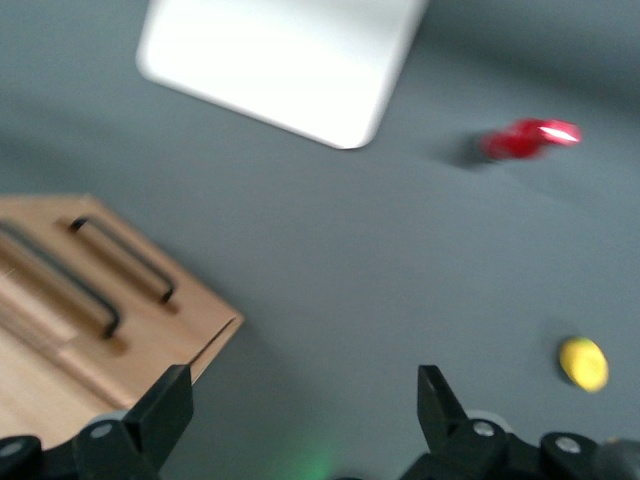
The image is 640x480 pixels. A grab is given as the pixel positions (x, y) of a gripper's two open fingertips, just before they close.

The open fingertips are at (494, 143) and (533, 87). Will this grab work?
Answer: No

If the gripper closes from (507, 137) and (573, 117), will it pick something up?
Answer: Yes

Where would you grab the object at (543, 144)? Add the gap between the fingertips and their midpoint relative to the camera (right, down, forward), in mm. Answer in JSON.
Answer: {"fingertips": [[535, 113], [543, 160]], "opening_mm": 57, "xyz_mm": [255, -123, 454]}

